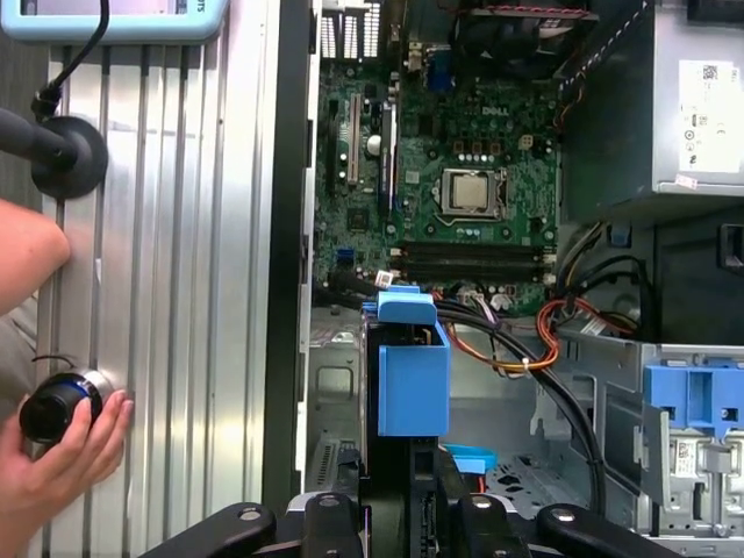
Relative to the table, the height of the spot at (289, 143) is 17 centimeters.
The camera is 46 centimeters above the table.
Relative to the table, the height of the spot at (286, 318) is 17 centimeters.
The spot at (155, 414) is 0 centimeters above the table.
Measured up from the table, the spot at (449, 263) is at 2 centimeters.
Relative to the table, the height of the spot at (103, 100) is 0 centimeters.
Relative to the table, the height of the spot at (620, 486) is 14 centimeters.
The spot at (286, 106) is 17 centimeters above the table.
